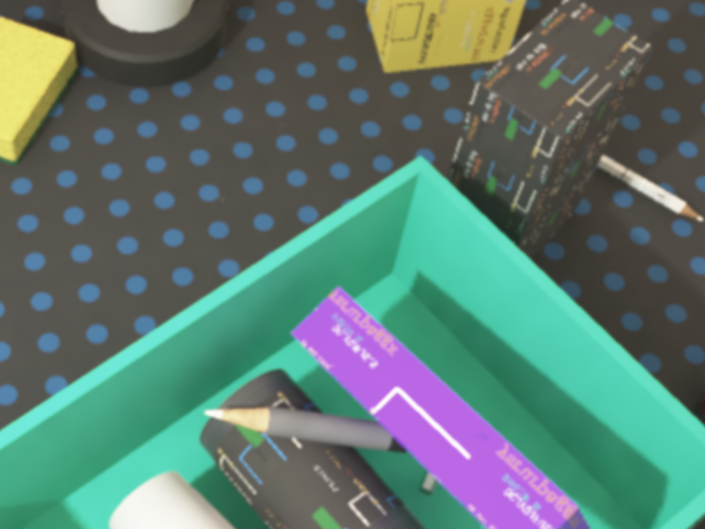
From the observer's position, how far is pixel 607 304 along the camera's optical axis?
86.2 cm

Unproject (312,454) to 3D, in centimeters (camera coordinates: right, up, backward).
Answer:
(-2.3, -10.8, -69.9)

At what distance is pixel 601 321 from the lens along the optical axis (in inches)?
33.62

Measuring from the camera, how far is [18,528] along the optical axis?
720 mm

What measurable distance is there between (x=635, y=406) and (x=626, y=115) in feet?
1.034

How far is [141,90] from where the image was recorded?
917mm

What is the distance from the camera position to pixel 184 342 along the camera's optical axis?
69.3 cm

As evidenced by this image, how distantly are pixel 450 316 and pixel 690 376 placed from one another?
0.165 m

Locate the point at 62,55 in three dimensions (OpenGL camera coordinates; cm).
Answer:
(-21.1, 15.2, -88.5)

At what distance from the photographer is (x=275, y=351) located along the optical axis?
0.806 metres

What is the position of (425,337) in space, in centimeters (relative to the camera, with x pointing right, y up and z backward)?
(4.8, -4.9, -82.8)

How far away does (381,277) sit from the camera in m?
0.844

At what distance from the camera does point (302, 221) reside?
87.0 cm

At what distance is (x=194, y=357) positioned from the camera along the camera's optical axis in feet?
2.358
